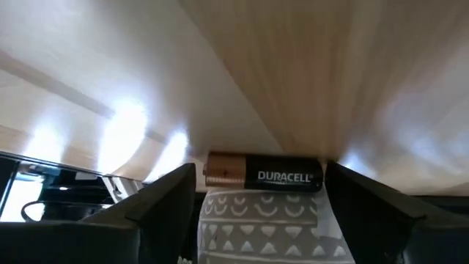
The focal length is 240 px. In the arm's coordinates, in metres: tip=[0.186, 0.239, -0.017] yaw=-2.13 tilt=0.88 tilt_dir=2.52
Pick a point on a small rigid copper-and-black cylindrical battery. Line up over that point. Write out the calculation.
Small rigid copper-and-black cylindrical battery: at (264, 176)
Where the gripper would land: (260, 175)
Offset right in the picture ≈ 0.000 m
Offset up in the picture ≈ 0.009 m
Picture right, in the arm's axes = (cos(yaw), sin(yaw)) = (cos(-2.13), sin(-2.13)) = (-0.531, -0.848)
Picture up, in the arm's axes = (-sin(yaw), cos(yaw)) = (0.848, -0.531)
Move = offset right · picture right + offset up · picture up = 0.000 · (-0.531, -0.848) + 0.009 · (0.848, -0.531) = (0.008, -0.005) m
New position = tip + move = (0.186, 0.239) + (0.008, -0.005) = (0.194, 0.234) m
Distance to move = √(0.008² + (-0.005)²) = 0.009 m
Lined up before moving (within 0.02 m)? 0.009 < 0.02, so yes
